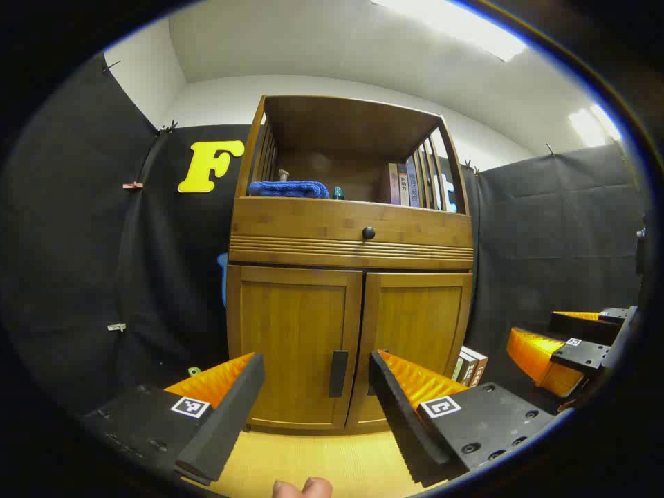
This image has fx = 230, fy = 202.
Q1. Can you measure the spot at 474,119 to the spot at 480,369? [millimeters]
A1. Best guess: 2387 millimeters.

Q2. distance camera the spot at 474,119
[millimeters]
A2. Close to 1513 millimeters.

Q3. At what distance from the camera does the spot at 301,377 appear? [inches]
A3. Estimated at 16.3 inches.

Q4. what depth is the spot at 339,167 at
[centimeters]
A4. 88.1 centimeters.

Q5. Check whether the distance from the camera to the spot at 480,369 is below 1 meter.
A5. yes

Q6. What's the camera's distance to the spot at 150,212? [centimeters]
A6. It's about 73.0 centimeters away.

